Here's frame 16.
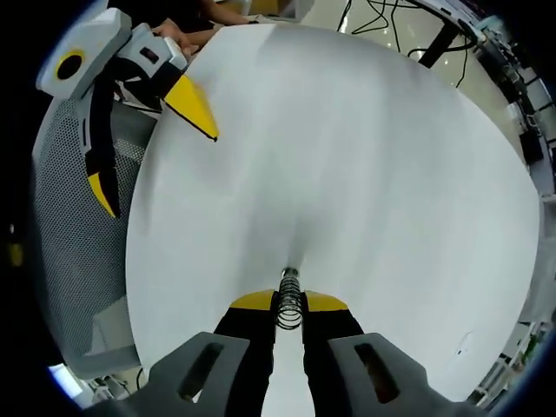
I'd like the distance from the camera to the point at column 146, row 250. 17.6 centimeters
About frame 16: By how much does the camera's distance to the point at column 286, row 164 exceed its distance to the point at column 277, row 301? 7.6 centimeters
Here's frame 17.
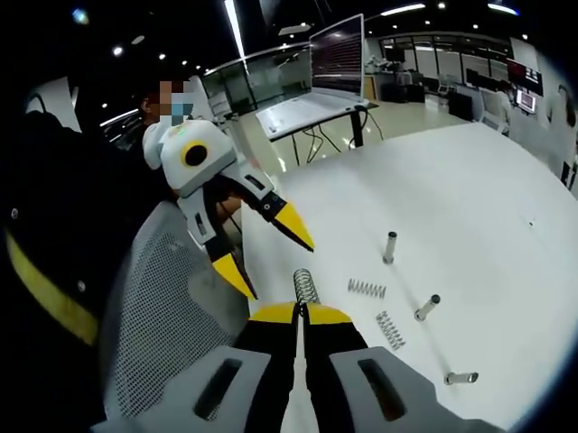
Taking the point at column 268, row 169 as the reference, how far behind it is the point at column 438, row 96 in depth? 50.0 centimeters
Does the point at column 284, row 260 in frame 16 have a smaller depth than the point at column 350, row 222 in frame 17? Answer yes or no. yes
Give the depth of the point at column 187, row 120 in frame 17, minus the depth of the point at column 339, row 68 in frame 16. -3.0 centimeters
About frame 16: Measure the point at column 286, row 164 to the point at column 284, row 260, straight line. 9.1 centimeters
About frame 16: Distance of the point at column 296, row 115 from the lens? 17.7 centimeters
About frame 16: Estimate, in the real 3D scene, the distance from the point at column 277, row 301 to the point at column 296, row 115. 17.4 centimeters
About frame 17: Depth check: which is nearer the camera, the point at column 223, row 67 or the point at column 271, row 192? the point at column 271, row 192
